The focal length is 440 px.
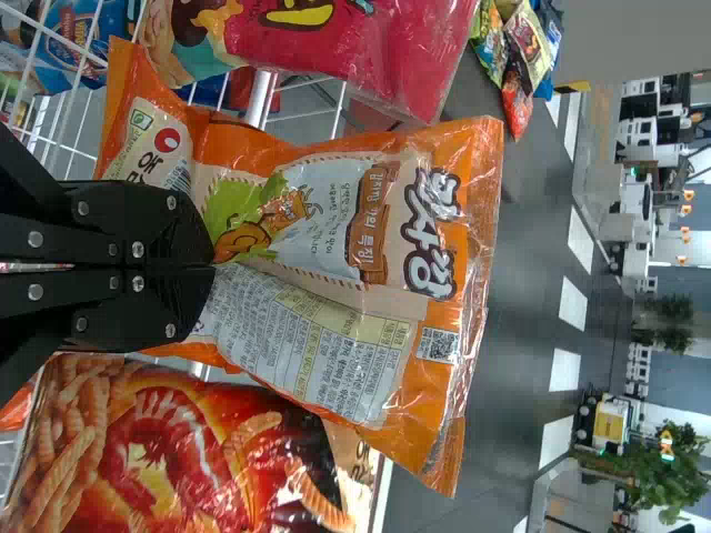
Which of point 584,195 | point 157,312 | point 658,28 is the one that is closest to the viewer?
point 157,312

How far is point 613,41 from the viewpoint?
6.097 ft

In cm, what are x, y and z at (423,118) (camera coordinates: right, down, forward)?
(3.6, -8.4, 25.0)

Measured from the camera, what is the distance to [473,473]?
137.96 inches

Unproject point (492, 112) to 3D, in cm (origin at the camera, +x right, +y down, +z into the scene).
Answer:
(38.2, -43.9, 126.1)

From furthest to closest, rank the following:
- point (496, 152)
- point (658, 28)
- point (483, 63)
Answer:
point (658, 28) > point (483, 63) > point (496, 152)

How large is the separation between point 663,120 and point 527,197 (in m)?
5.595

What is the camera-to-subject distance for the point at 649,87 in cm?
736.1

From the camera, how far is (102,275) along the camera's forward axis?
12.2 centimetres

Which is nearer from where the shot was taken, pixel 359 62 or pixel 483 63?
pixel 359 62

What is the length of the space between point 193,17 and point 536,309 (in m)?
4.746

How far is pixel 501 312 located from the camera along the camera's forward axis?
374.9 cm

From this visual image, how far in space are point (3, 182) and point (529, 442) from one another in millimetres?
5340

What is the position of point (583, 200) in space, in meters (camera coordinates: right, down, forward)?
(2.941, -0.840, 5.737)

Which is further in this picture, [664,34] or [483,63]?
[664,34]

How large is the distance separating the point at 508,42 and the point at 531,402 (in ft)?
14.133

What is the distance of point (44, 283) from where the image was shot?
4.01 inches

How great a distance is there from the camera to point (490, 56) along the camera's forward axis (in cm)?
114.5

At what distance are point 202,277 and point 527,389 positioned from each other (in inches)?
190.92

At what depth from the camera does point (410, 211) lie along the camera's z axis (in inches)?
6.74

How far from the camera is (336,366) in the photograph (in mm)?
168

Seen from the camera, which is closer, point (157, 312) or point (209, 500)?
point (157, 312)

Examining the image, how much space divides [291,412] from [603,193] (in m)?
6.347
